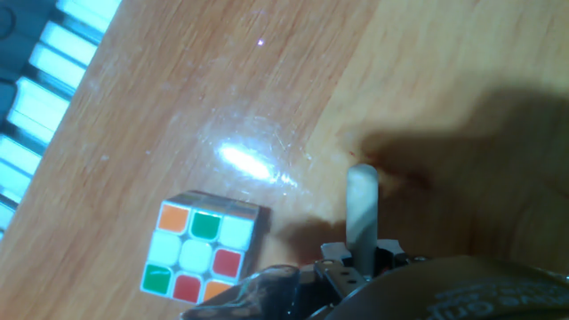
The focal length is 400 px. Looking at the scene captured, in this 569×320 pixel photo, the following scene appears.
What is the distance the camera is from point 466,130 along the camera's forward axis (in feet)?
0.929

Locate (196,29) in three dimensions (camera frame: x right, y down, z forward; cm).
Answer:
(-6.7, -9.5, 28.9)

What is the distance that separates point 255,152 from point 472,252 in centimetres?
16.8

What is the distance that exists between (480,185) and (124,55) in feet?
0.881

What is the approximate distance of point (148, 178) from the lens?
291mm

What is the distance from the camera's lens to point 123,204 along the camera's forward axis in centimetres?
29.2

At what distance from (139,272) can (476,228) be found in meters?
0.242

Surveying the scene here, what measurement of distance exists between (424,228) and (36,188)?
0.281m

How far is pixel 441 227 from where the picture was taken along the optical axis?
28.4 centimetres

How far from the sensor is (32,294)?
29.4cm

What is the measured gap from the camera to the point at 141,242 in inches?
11.47

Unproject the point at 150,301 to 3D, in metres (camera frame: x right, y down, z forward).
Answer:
(-0.101, 0.100, 0.292)

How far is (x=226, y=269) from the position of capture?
0.232 meters

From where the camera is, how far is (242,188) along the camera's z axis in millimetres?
289

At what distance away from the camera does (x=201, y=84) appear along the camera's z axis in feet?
0.948

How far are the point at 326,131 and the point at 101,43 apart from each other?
17.3 cm

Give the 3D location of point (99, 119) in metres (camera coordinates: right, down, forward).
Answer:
(-0.138, -0.031, 0.291)

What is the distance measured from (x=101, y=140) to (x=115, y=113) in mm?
22
